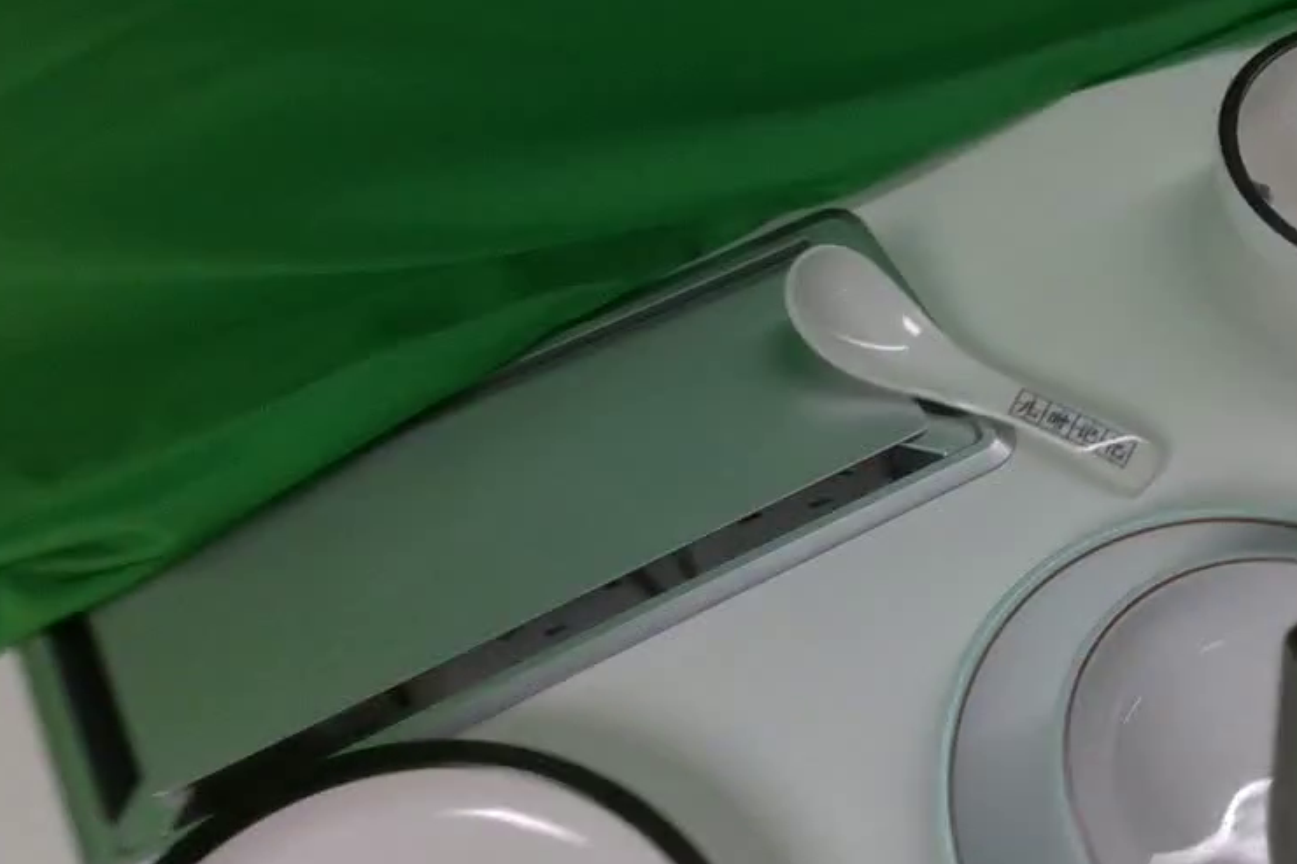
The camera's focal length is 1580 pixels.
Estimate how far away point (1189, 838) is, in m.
0.40
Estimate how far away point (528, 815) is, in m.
0.42
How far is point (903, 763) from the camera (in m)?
0.44
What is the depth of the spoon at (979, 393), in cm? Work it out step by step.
Actual size ≈ 12.7 cm
Edges: (790, 274), (1136, 492)
Size in pixels = √((1136 - 790)² + (492 - 274)²) = 409 px
Distance from the camera = focal length · actual size / size in pixels = 1580 · 12.7 / 409 = 49.1 cm
